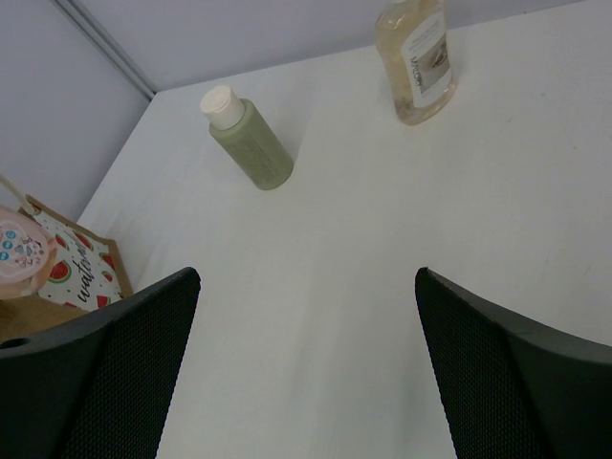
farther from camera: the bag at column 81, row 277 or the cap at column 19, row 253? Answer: the bag
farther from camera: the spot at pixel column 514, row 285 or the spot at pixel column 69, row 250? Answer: the spot at pixel column 69, row 250
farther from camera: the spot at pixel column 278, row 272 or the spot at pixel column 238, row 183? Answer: the spot at pixel column 238, row 183
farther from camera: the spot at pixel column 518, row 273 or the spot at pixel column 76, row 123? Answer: the spot at pixel column 76, row 123
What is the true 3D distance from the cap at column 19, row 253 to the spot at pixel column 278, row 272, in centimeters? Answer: 28.6cm
